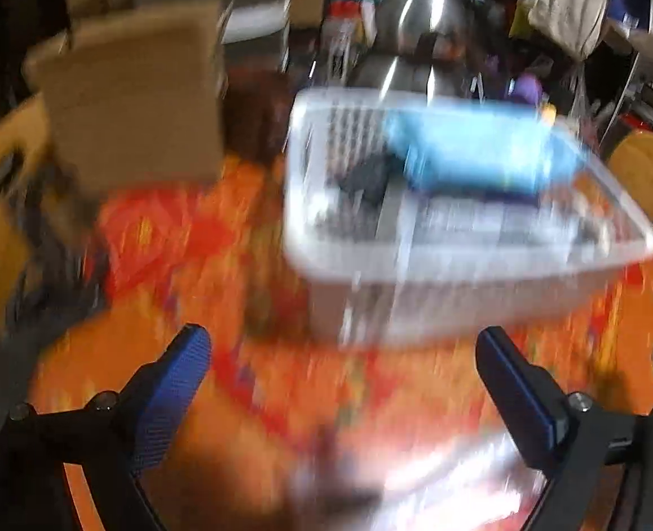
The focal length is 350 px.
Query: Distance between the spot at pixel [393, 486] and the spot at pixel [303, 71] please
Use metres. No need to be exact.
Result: Roughly 0.51 metres.
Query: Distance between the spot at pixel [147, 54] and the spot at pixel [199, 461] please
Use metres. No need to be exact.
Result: Roughly 0.35 metres.
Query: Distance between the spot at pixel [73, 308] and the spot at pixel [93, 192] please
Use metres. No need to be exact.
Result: Roughly 0.19 metres.
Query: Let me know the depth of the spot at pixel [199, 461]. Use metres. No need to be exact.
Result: Looks like 0.21 metres.
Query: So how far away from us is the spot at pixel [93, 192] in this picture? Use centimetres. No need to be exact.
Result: That's 36 centimetres.
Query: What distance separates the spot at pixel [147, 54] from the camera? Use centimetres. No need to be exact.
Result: About 25 centimetres from the camera.
